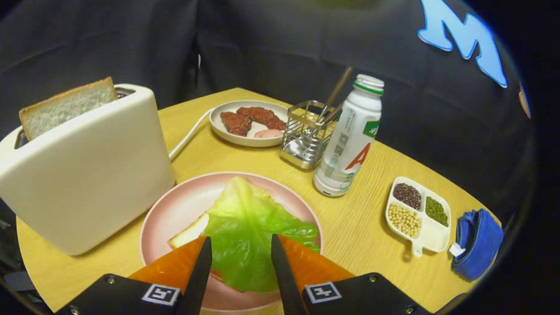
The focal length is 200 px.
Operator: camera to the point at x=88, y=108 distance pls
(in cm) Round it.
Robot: 13 centimetres
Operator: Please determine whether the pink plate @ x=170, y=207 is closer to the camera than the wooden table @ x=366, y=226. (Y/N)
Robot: Y
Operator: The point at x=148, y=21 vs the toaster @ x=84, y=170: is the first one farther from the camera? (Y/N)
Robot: Y
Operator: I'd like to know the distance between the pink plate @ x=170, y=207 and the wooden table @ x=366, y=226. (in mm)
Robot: 277 millimetres
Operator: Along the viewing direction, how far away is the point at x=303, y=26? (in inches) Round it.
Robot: 19 inches
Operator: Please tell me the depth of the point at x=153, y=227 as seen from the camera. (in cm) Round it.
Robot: 19 centimetres
